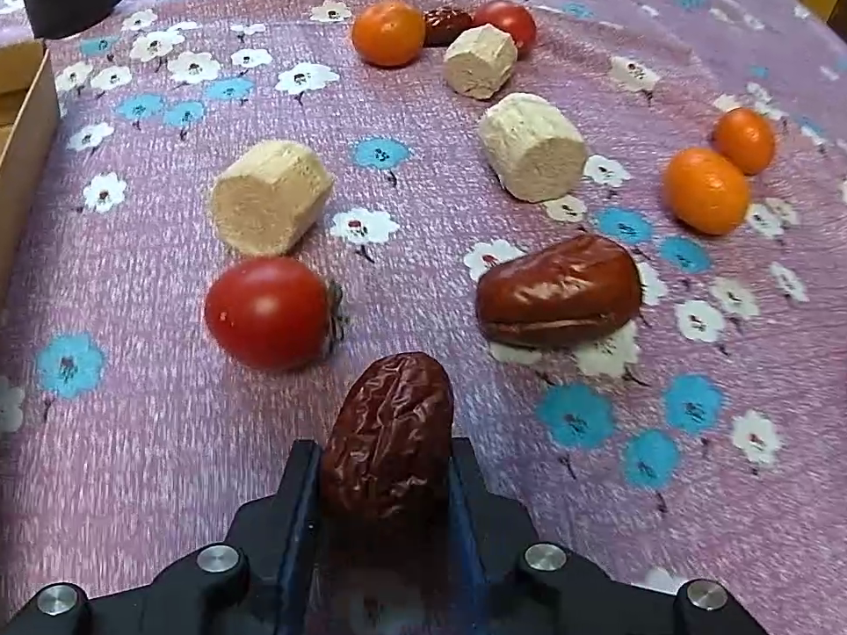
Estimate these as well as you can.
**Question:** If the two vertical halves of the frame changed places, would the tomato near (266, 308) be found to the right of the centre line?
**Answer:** yes

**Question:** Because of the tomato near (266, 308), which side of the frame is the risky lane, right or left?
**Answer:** left

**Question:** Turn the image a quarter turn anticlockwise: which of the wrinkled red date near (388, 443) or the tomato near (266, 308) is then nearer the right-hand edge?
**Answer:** the wrinkled red date

